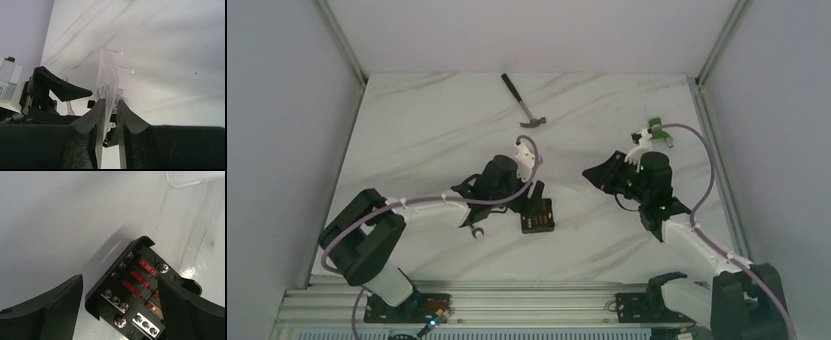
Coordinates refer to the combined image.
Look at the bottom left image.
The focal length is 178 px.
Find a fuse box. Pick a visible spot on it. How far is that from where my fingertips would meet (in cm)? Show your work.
Where the fingertips would meet: at (112, 277), depth ≈ 15.0 cm
Fuse box: at (133, 300), depth ≈ 16.7 cm
Forward = object depth - fingertip depth = 16.7 - 15.0 = 1.7 cm
Right of the fingertips ≈ 1.9 cm
Down from the fingertips ≈ 2.4 cm
Total distance = √(forward² + right² + down²) = √(1.7² + 1.9² + 2.4²) = 3.5 cm
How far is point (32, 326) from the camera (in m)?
0.069
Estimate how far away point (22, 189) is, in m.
0.178
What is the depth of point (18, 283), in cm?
17.5
